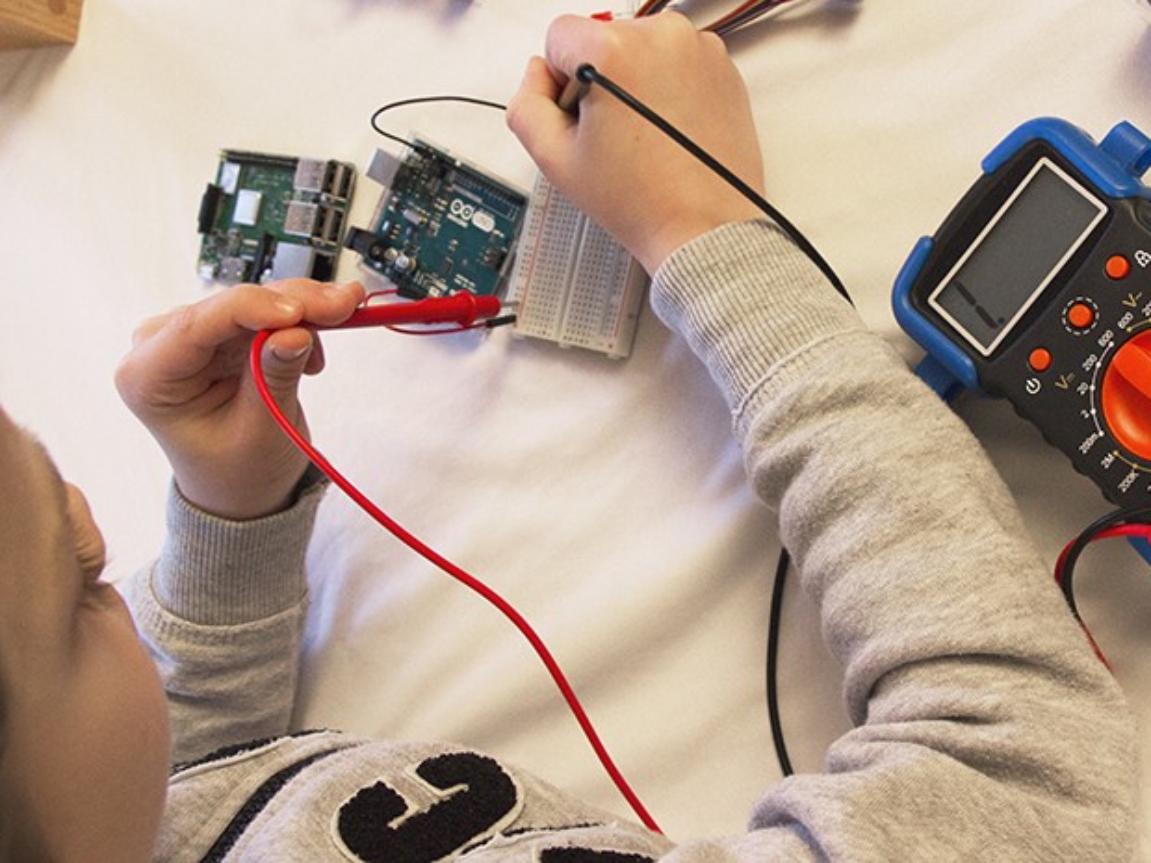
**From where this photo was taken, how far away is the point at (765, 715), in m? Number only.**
0.739

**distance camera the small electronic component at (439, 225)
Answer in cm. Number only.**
80.7

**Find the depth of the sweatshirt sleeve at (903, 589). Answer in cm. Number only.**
65.8

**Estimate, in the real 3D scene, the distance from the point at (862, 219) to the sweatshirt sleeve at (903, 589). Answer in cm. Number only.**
17.4

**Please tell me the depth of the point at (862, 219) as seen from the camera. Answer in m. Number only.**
0.755

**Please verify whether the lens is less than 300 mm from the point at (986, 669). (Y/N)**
N.

